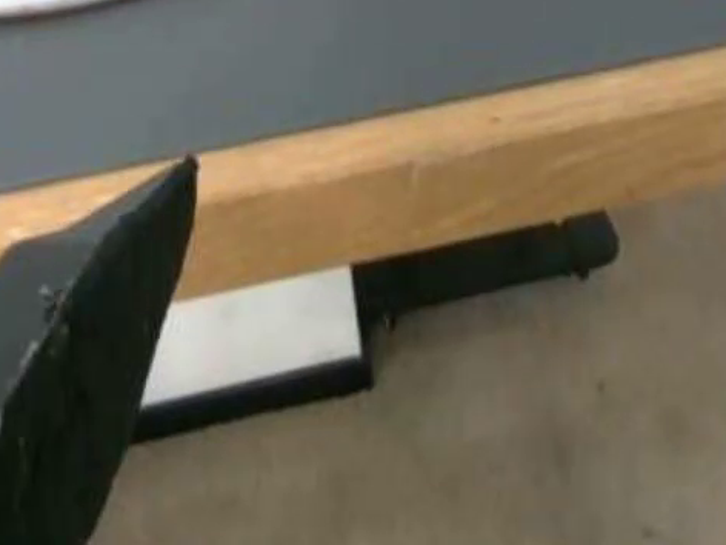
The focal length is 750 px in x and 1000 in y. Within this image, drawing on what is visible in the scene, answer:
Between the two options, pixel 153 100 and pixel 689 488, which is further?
pixel 689 488

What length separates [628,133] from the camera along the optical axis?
0.592ft

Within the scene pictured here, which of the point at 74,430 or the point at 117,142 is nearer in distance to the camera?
the point at 74,430

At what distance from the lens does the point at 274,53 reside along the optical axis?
0.703 ft

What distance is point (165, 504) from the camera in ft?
3.87

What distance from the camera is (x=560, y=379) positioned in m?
1.23

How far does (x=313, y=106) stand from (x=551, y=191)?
0.208 feet

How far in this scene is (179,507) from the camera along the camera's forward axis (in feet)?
3.85

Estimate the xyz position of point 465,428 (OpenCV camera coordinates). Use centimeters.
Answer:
(16.7, 18.5, 120.2)

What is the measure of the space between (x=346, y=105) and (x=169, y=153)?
4.5cm

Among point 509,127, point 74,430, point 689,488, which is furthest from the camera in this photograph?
point 689,488

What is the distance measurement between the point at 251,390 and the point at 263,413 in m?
0.04

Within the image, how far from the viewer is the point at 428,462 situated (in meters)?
1.17

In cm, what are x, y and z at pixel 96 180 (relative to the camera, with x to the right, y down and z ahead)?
(-6.3, -1.7, 18.4)

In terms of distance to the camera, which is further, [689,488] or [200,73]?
[689,488]

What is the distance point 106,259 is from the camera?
0.10 metres

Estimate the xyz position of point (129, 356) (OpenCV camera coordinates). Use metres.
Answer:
(-0.032, 0.009, 0.108)

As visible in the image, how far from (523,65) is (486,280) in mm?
1189

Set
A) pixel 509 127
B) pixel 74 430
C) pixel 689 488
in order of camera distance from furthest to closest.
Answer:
1. pixel 689 488
2. pixel 509 127
3. pixel 74 430

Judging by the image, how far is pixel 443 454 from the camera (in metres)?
1.18

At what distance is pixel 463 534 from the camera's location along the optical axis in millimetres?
1098

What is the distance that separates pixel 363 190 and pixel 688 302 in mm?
1255

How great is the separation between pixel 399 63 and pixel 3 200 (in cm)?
10.2
